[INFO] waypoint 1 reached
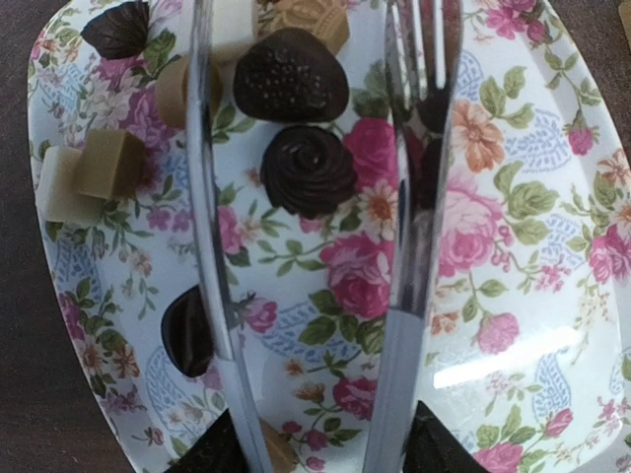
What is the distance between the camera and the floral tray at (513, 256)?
9.7 centimeters

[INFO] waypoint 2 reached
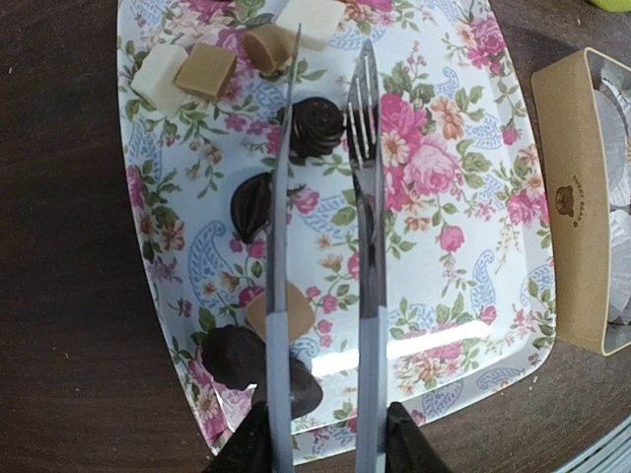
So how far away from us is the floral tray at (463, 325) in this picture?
17.2 centimeters

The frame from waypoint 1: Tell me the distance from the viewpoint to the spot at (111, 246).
11.2 centimeters

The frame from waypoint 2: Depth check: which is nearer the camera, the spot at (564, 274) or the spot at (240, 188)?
the spot at (240, 188)

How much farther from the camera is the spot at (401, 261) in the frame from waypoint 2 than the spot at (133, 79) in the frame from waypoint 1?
5.3 centimeters

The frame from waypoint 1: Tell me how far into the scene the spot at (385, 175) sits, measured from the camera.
10.0 centimeters

